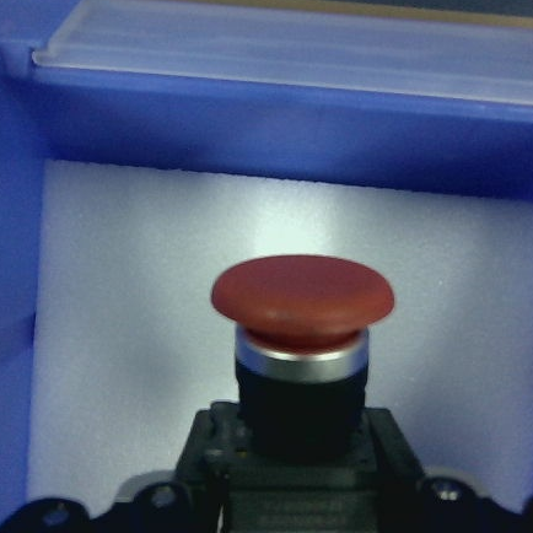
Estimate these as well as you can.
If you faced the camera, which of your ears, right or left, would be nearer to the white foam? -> right
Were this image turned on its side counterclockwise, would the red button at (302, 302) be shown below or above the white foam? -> above
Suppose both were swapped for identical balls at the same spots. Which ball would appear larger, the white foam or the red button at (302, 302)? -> the red button
